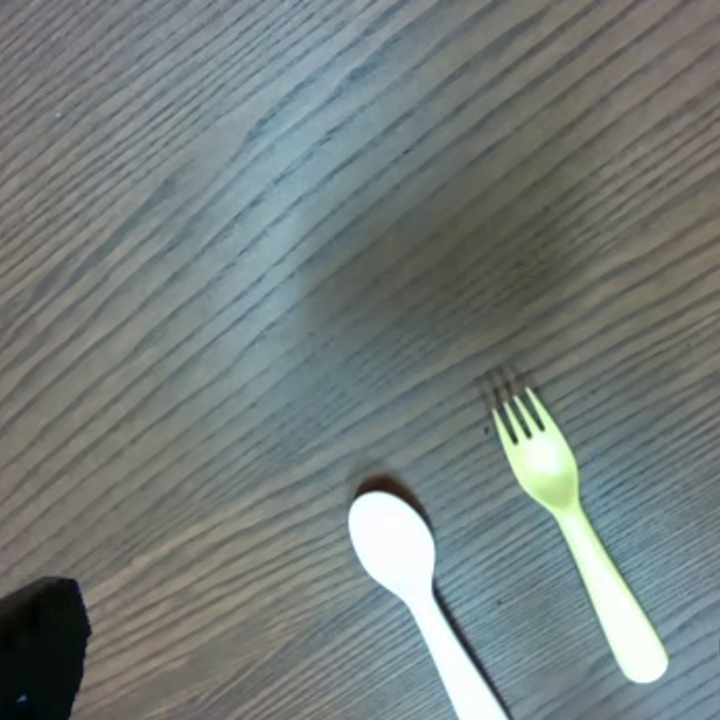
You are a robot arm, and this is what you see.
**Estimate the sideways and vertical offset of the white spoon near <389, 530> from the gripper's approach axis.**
Left 0.4 centimeters and down 11.3 centimeters

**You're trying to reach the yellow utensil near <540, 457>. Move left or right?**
Right

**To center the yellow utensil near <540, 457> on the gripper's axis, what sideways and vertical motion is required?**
Right 6.0 centimeters and down 7.9 centimeters

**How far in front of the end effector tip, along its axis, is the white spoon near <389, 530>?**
16.5 centimeters

